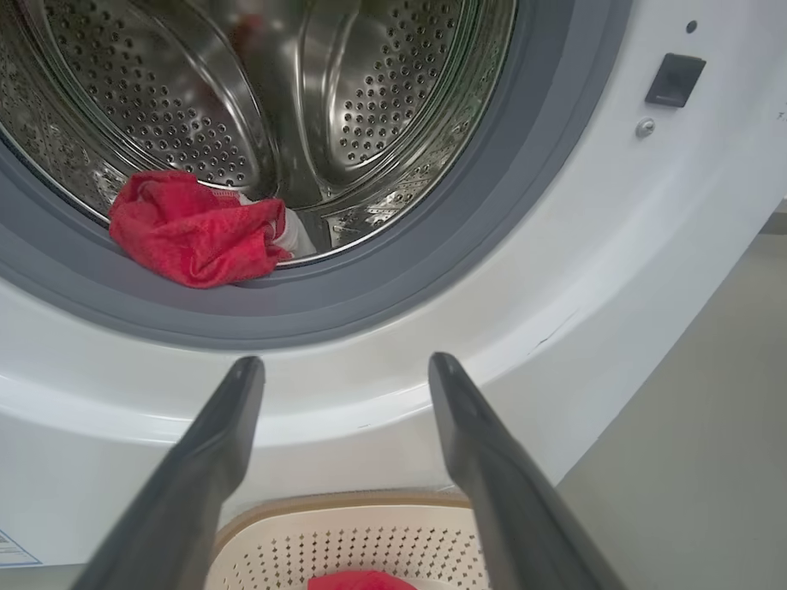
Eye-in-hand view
Taking its longest dimension, the red clothes measures about 122 mm.
From where the picture was taken, the red clothes is about 265 mm away.
